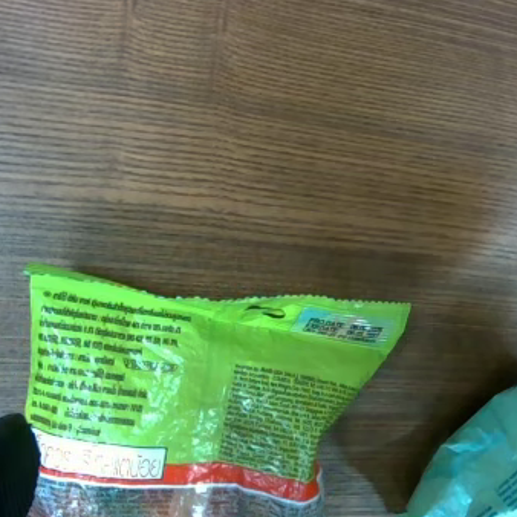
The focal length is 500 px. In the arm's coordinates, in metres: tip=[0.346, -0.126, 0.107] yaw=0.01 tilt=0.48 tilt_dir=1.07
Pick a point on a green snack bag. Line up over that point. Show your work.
Green snack bag: pixel (191, 392)
Spot straight below the gripper: (223, 347)
Error right in the picture ≈ -0.012 m
Error up in the picture ≈ -0.015 m
Picture right, in the arm's axes = (cos(yaw), sin(yaw)) = (cos(0.01), sin(0.01)) = (1.000, 0.010)
Picture up, in the arm's axes = (-sin(yaw), cos(yaw)) = (-0.010, 1.000)
Move = error right × picture right + error up × picture up = -0.012 × (1.000, 0.010) + (-0.015) × (-0.010, 1.000) = (-0.012, -0.015) m
Goal = tip + move = (0.346, -0.126) + (-0.012, -0.015) = (0.334, -0.141) m
Distance to move = √((-0.012)² + (-0.015)²) = 0.019 m
Already lined up (within 0.02 m)? 0.019 < 0.02, so yes
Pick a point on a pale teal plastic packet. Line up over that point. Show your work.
Pale teal plastic packet: pixel (474, 500)
Spot straight below the gripper: (223, 347)
Error right in the picture ≈ 0.108 m
Error up in the picture ≈ -0.072 m
Picture right, in the arm's axes = (cos(yaw), sin(yaw)) = (cos(0.01), sin(0.01)) = (1.000, 0.010)
Picture up, in the arm's axes = (-sin(yaw), cos(yaw)) = (-0.010, 1.000)
Move = error right × picture right + error up × picture up = 0.108 × (1.000, 0.010) + (-0.072) × (-0.010, 1.000) = (0.109, -0.071) m
Goal = tip + move = (0.346, -0.126) + (0.109, -0.071) = (0.455, -0.197) m
Distance to move = √(0.109² + (-0.071)²) = 0.130 m
Already lined up (within 0.02 m)? 0.130 ≥ 0.02, so no
